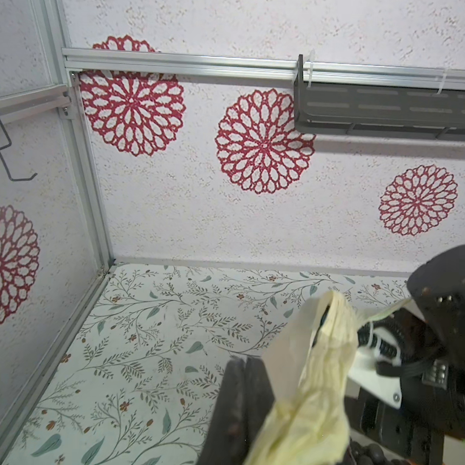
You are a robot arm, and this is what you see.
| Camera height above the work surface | 0.446 m. |
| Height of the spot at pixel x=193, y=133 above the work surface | 0.287 m. |
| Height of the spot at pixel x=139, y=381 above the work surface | 0.000 m. |
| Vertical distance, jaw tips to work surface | 0.356 m. |
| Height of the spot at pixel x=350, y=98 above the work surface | 0.376 m. |
